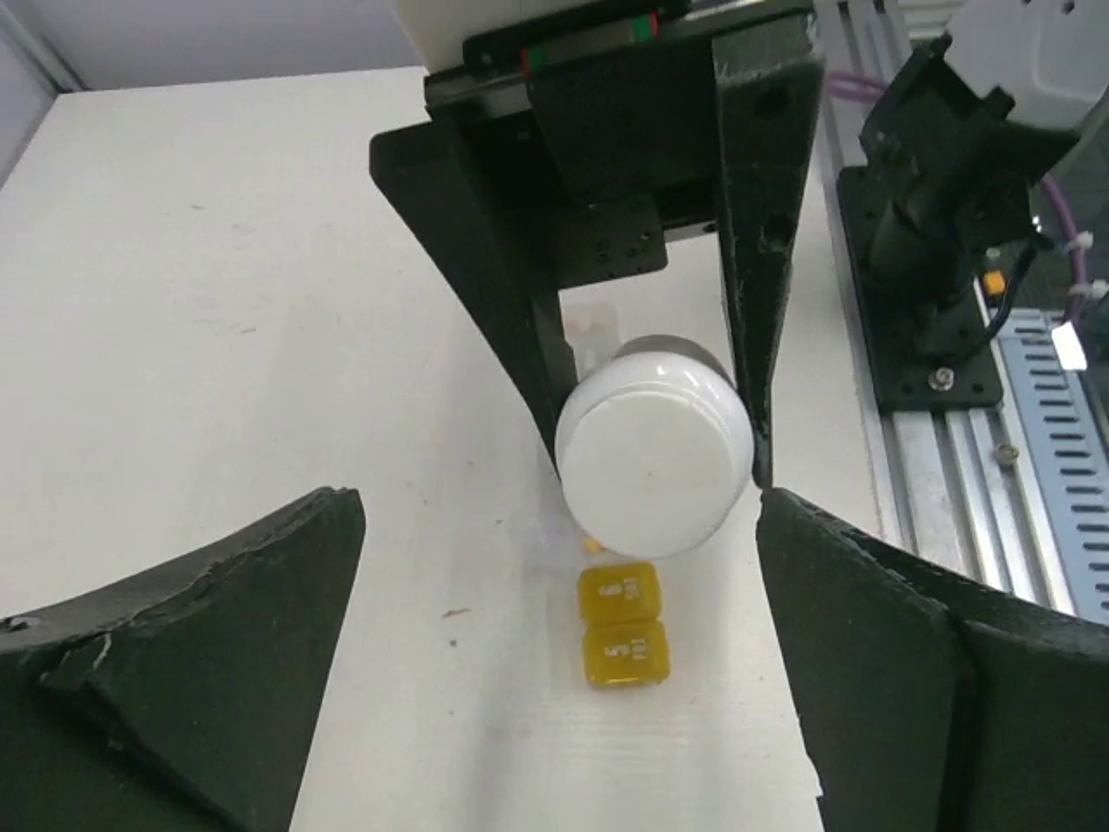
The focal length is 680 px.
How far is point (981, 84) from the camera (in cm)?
30.7
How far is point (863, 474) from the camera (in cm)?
38.6
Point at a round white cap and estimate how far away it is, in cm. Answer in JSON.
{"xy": [652, 442], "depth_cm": 16.3}
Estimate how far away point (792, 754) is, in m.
0.33
